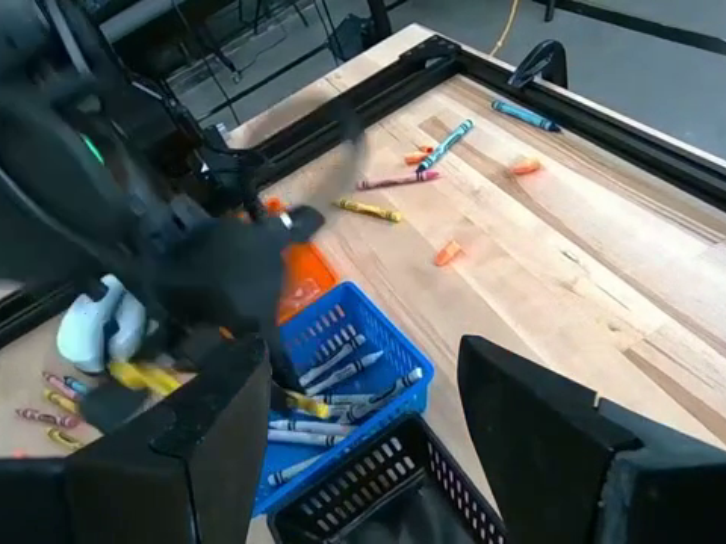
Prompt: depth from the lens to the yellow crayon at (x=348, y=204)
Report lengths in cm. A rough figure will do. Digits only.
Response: 53

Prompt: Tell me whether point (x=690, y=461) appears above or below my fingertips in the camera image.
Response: Below

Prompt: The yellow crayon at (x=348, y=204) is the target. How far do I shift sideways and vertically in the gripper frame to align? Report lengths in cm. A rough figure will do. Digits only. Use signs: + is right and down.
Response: 1, 6

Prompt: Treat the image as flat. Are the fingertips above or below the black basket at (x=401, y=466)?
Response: Above

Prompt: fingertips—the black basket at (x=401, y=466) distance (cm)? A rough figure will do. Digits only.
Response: 24

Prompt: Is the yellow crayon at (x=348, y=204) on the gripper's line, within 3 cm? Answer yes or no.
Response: No

